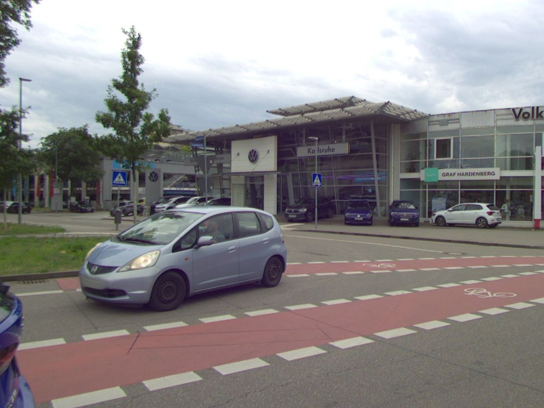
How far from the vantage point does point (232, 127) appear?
126 feet

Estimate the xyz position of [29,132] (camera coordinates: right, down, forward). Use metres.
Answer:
(-11.82, -3.34, 22.87)

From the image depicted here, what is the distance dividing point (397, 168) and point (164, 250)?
1129 inches

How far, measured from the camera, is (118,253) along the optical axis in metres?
6.90

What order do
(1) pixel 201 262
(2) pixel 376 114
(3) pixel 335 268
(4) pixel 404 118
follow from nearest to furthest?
(1) pixel 201 262 < (3) pixel 335 268 < (2) pixel 376 114 < (4) pixel 404 118

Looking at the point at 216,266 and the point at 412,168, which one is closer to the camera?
the point at 216,266

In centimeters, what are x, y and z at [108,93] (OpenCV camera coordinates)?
(-479, -312, 1368)

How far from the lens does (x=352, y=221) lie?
93.0ft

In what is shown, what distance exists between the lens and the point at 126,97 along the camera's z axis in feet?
47.9

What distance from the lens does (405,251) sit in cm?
1488

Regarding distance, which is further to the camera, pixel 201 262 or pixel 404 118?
pixel 404 118

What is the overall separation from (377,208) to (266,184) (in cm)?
932

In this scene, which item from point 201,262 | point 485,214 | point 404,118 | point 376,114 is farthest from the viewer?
point 404,118

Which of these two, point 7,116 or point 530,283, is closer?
point 530,283

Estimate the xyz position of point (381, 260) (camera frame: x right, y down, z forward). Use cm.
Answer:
(303, 150, 1265)

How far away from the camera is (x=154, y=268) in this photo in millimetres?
6562

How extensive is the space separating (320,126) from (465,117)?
467 inches

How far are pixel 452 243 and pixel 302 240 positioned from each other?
6.03 m

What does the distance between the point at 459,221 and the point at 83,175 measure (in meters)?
49.2

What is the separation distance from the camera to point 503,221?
28771 mm

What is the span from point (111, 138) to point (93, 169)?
164 ft

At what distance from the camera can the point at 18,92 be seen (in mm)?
28182

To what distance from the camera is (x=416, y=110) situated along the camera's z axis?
30191 millimetres
